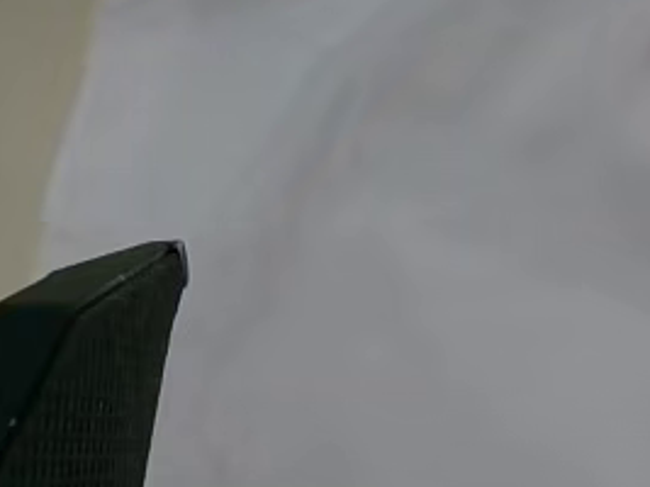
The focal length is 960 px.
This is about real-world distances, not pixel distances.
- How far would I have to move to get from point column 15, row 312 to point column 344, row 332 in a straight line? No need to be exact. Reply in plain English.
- distance from point column 15, row 312 to point column 344, row 332 is roughly 15 cm
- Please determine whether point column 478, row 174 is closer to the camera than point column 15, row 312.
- no
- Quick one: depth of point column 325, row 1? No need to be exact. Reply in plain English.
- The depth of point column 325, row 1 is 27 cm.
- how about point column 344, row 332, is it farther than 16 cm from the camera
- yes
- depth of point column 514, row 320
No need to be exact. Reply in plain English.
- In this image, the depth of point column 514, row 320 is roughly 22 cm.
